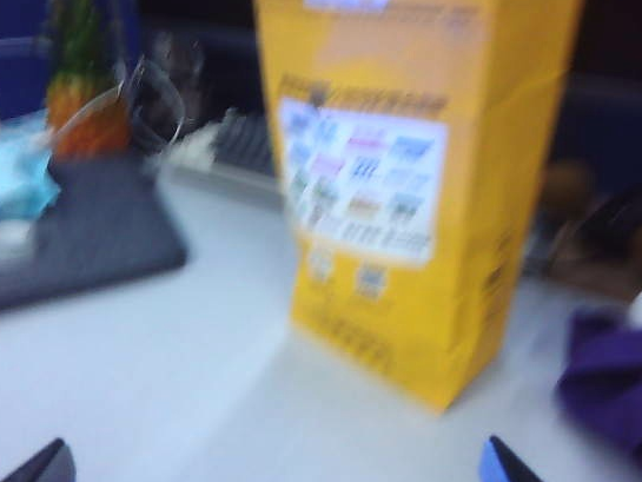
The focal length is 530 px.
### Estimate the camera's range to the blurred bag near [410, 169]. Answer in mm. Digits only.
303

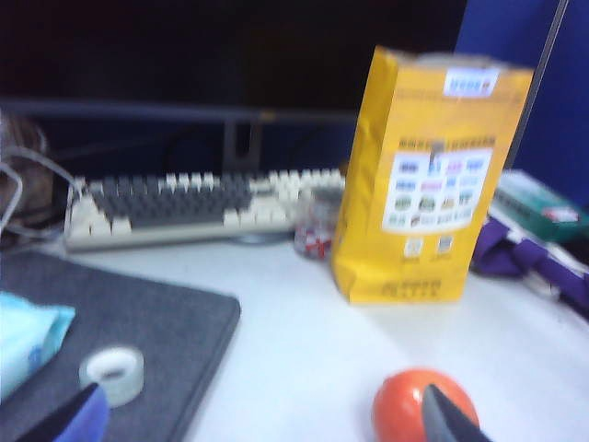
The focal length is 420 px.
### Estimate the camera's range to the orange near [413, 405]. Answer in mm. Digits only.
294

